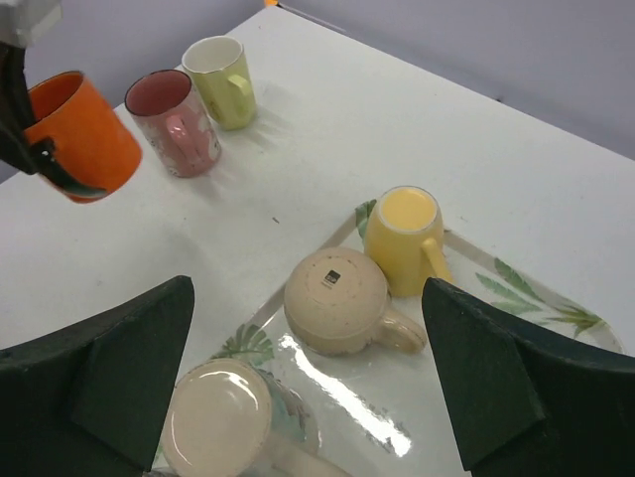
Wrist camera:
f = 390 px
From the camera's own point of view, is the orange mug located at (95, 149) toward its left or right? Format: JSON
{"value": "left"}
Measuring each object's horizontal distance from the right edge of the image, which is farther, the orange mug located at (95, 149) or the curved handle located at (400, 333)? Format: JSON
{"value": "the orange mug"}
